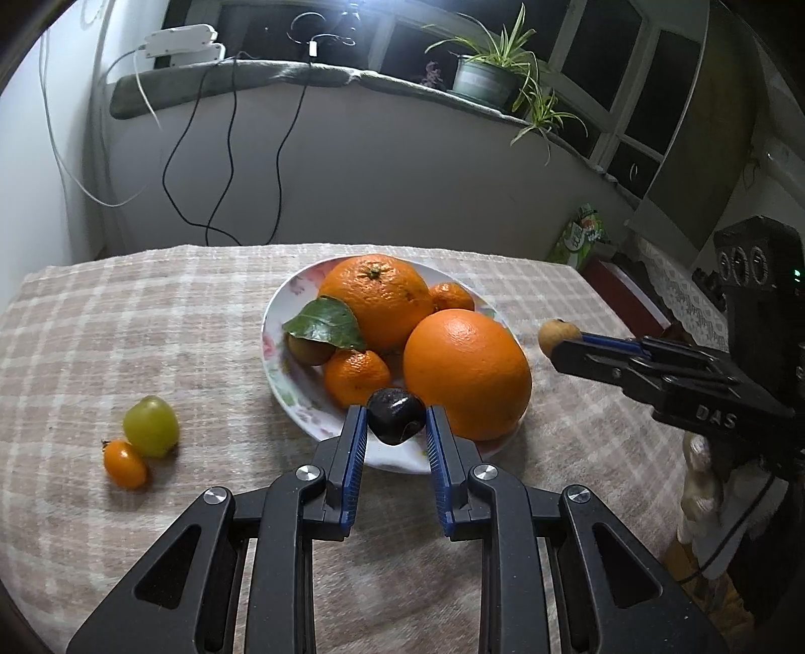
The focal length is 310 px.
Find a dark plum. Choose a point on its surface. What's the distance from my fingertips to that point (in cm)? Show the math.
Where the fingertips would meet: at (396, 415), depth ≈ 13.1 cm
Dark plum: at (395, 416), depth ≈ 11.5 cm
Forward = object depth − fingertip depth = 11.5 − 13.1 = -1.6 cm
Right of the fingertips ≈ 0.0 cm
Down from the fingertips ≈ -0.4 cm
Distance = √(forward² + right² + down²) = √((-1.6)² + 0.0² + (-0.4)²) = 1.6 cm
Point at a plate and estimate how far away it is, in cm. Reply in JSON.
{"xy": [274, 322], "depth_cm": 17.6}
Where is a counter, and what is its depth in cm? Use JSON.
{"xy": [151, 312], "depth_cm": 18.5}
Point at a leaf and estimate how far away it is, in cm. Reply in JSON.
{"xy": [325, 323], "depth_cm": 16.2}
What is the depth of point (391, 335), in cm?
17.4
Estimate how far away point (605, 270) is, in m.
0.744
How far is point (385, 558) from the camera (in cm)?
12.4
